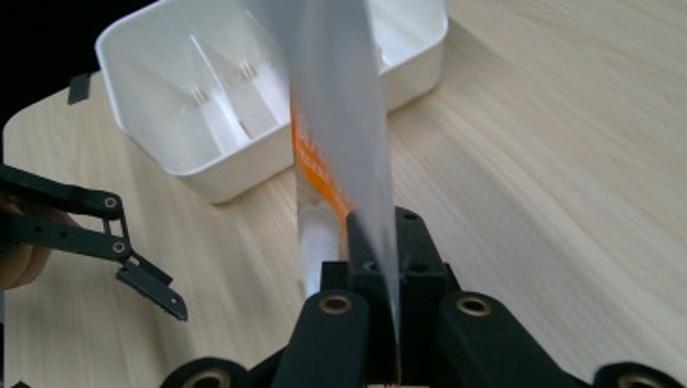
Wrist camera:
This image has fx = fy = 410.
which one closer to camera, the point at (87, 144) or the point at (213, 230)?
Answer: the point at (213, 230)
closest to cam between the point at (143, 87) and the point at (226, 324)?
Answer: the point at (226, 324)
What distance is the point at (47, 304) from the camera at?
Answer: 0.291 m
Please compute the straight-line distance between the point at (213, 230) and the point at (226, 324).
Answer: 0.074 m
